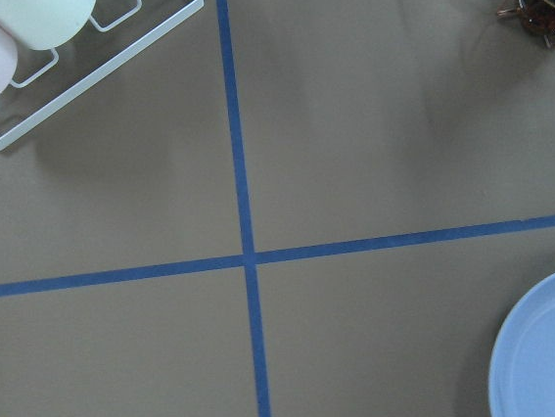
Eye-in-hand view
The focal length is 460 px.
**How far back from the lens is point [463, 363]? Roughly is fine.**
I'd say 339 millimeters.

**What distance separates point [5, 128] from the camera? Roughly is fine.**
The depth is 343 millimeters.

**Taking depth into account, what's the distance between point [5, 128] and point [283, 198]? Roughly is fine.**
I get 215 millimeters.

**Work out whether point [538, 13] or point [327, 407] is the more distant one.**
Point [538, 13].

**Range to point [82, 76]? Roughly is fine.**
About 356 millimeters.

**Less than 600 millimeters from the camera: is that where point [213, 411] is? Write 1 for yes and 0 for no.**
1

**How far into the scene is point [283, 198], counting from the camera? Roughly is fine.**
The camera is 335 millimeters from point [283, 198].

